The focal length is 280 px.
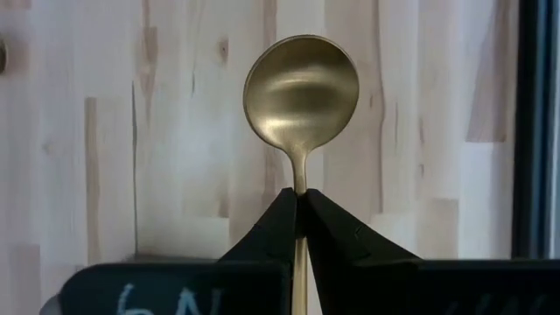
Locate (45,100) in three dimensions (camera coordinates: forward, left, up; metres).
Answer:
(0.255, 0.212, 0.049)

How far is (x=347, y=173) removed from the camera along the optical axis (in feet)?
0.870

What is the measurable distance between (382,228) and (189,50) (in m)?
0.244

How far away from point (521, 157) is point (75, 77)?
41.8cm

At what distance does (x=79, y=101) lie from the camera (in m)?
0.256

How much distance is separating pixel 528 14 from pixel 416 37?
10.1 centimetres

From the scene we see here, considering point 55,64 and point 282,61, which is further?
point 55,64

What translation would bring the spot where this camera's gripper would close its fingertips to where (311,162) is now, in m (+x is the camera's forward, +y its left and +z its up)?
(0.155, -0.020, 0.011)

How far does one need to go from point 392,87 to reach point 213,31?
17.3 cm

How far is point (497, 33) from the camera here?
0.264 m

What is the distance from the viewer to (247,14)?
0.847 ft

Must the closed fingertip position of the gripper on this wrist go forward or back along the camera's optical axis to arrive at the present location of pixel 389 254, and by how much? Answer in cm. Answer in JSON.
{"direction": "back", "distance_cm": 4.8}

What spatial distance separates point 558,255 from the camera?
0.257 meters

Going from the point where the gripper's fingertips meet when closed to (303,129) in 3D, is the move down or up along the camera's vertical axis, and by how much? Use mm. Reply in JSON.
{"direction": "up", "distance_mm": 28}

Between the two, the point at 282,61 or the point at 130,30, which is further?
the point at 130,30

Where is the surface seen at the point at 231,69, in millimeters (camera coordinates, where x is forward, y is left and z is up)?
(259, 43, 78)

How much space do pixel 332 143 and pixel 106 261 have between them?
0.237 metres

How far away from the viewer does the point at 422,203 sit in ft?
0.878

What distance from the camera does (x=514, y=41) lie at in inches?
10.40

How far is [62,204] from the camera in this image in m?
0.259

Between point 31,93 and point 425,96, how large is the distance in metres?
0.363

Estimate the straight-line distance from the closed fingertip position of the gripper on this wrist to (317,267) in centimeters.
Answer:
2.8

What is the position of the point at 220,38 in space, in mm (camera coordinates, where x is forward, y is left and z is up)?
(258, 53, 106)

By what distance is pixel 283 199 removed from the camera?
0.093 meters
